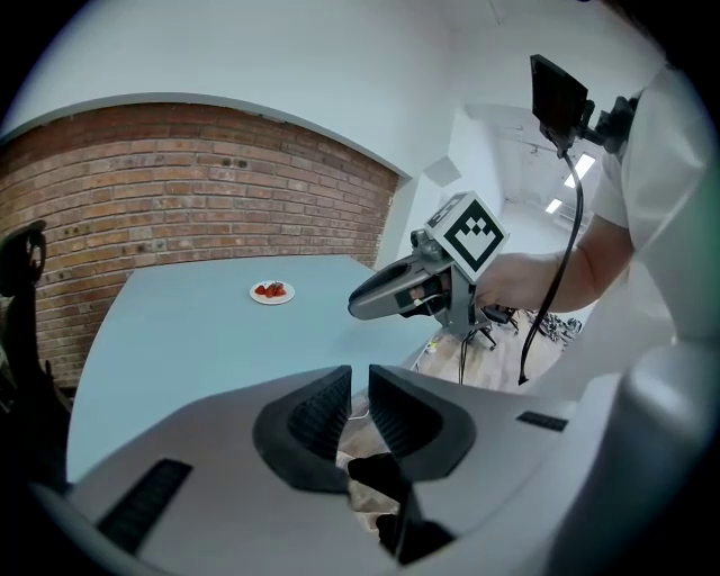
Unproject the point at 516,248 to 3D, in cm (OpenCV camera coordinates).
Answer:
(408.3, -98.5, 345.4)

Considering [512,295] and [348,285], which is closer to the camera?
[512,295]

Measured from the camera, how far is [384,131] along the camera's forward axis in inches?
30.25

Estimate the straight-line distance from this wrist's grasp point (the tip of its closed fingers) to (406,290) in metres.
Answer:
0.094

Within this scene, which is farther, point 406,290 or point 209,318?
point 209,318

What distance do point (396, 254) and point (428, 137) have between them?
910 millimetres

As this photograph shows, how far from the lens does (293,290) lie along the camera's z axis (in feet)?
1.903

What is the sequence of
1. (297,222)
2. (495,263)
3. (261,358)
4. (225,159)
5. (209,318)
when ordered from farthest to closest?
(297,222)
(225,159)
(209,318)
(261,358)
(495,263)

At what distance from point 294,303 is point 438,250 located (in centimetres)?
48.5

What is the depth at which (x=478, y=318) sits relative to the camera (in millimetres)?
200

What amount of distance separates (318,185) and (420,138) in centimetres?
83.4

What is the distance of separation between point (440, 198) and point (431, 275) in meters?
1.556

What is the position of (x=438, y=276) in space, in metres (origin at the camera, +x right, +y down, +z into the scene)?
(0.081, -0.010, 0.168)

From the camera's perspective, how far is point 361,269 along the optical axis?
0.992 meters

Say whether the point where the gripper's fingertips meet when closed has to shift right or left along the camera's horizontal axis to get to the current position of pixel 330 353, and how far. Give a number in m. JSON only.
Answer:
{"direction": "left", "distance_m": 0.082}

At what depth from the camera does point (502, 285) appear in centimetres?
17.6

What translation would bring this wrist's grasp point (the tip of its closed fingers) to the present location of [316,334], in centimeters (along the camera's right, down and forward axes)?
(-12.6, 7.9, 33.2)

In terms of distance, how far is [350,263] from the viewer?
3.402 feet

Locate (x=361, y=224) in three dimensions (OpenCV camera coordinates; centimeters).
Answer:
(0.9, -43.7, 116.8)

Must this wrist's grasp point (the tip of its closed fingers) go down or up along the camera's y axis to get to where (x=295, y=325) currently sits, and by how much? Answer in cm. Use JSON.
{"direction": "down", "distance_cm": 5.8}

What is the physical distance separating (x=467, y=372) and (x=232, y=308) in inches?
75.13

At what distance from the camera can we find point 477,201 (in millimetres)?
133

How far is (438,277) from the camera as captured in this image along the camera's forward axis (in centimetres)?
16.9

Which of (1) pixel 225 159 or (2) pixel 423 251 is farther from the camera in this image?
(1) pixel 225 159

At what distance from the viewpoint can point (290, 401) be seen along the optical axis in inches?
2.31

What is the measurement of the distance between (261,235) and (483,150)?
3.080 meters

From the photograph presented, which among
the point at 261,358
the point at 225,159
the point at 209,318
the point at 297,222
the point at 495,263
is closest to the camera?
the point at 495,263
